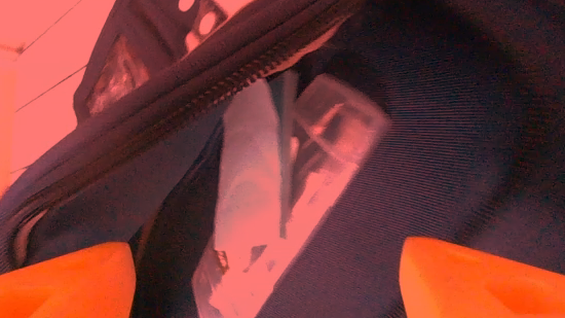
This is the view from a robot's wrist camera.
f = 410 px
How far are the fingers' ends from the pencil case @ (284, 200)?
approx. 8.7 cm

